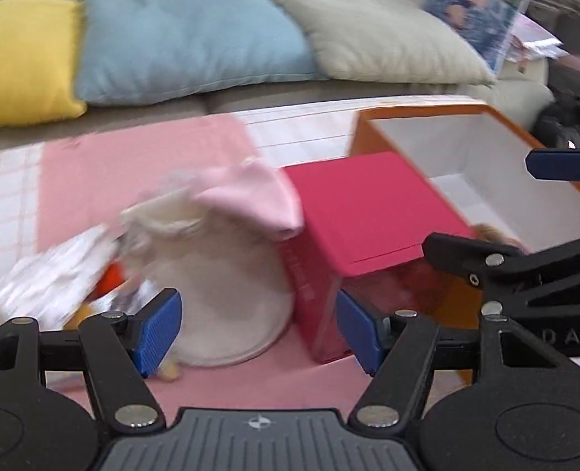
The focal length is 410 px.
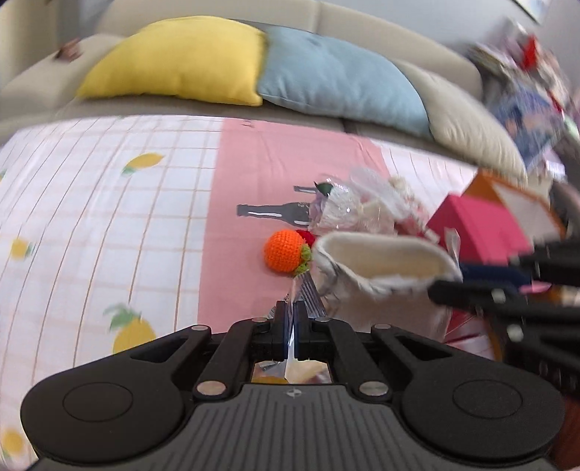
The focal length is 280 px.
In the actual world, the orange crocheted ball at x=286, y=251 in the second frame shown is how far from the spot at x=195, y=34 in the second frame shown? 0.577m
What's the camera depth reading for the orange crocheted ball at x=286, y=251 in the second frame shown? 0.267m
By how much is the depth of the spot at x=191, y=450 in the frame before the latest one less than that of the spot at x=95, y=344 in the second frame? 0.137m
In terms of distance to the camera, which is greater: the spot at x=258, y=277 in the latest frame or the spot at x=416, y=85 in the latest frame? the spot at x=416, y=85 in the latest frame
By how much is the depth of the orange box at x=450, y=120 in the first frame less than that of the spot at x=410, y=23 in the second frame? 0.552m
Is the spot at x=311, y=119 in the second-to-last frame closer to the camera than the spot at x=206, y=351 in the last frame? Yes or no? no
